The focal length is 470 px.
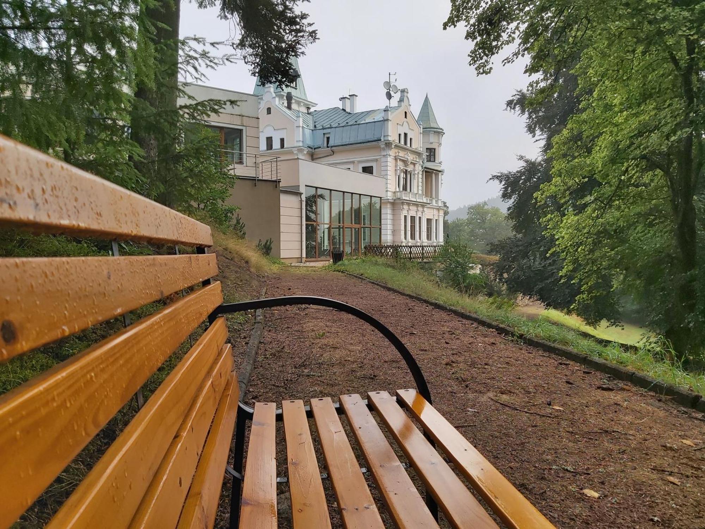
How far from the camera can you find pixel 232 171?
19625mm

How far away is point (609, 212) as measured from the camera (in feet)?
42.1

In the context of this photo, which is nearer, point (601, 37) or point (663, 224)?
point (601, 37)

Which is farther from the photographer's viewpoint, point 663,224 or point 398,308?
point 663,224

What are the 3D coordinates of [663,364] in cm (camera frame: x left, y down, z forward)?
(-329, 106, 501)

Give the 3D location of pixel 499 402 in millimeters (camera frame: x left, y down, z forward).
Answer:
(-1123, 1059, 3623)

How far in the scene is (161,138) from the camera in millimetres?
5332

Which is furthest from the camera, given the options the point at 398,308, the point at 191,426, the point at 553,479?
the point at 398,308

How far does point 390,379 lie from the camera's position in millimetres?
4039

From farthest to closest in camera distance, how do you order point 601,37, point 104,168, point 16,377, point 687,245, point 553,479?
point 687,245 → point 601,37 → point 104,168 → point 553,479 → point 16,377

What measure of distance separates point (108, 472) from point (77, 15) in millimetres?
3883

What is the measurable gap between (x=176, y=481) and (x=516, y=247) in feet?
80.1

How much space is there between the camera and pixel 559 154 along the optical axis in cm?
1408

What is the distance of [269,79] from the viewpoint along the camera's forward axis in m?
11.4

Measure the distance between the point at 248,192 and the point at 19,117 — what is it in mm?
17607

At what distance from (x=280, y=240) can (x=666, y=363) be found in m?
18.0

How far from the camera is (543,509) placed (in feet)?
7.26

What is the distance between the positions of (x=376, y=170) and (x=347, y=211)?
33.1 ft

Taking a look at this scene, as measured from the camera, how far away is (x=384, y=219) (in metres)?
36.7

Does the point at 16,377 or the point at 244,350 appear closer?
the point at 16,377

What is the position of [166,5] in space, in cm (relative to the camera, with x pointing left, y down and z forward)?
(296, -412, 755)

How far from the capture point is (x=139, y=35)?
373cm

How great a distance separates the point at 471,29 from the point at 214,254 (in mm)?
11197
